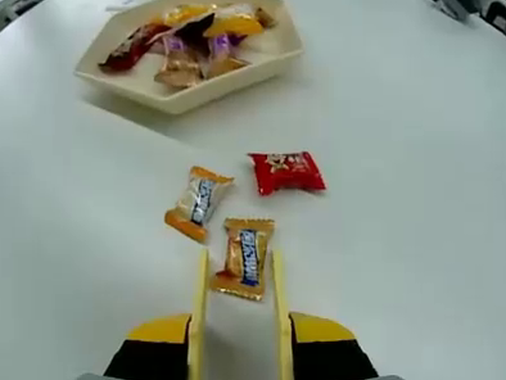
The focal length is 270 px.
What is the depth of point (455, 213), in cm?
15.2
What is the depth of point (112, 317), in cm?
12.6
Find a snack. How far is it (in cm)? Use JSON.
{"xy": [206, 189], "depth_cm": 15.7}
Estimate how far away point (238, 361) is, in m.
0.117
